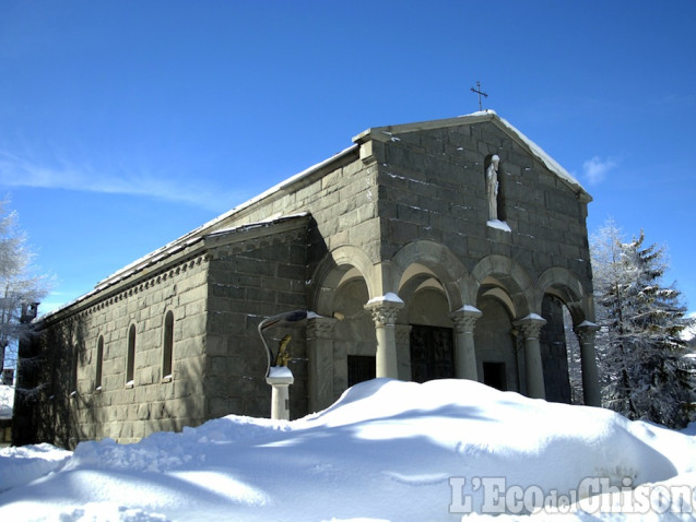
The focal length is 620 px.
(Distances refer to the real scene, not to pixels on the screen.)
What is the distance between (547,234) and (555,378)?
4.44 meters

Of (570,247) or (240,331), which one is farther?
(570,247)

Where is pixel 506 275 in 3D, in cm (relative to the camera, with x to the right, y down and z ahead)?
(362, 34, 1412)

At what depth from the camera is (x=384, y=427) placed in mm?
5579

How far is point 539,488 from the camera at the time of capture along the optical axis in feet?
16.1

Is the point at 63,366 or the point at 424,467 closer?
the point at 424,467

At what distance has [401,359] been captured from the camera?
1454cm

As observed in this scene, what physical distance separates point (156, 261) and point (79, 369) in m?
6.83

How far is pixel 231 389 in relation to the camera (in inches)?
478

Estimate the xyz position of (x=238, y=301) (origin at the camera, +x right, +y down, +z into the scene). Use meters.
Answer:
(-2.23, 0.83, 12.66)

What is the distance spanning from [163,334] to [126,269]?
10.8 meters

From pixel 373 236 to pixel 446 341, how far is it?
17.0 ft

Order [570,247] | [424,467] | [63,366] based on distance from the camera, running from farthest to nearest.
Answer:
[63,366]
[570,247]
[424,467]

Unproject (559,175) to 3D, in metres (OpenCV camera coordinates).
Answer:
(5.59, -2.26, 16.28)

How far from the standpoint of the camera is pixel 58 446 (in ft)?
63.9

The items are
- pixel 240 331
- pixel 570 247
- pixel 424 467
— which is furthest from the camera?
pixel 570 247

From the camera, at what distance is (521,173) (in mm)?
15404

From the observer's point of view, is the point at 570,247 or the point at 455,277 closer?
the point at 455,277

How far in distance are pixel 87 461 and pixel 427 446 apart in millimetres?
2858

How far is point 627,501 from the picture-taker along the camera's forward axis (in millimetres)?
4854

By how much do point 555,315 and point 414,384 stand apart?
12032 millimetres

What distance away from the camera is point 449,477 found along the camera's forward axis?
474 centimetres

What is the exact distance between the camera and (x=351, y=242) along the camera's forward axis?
41.4ft
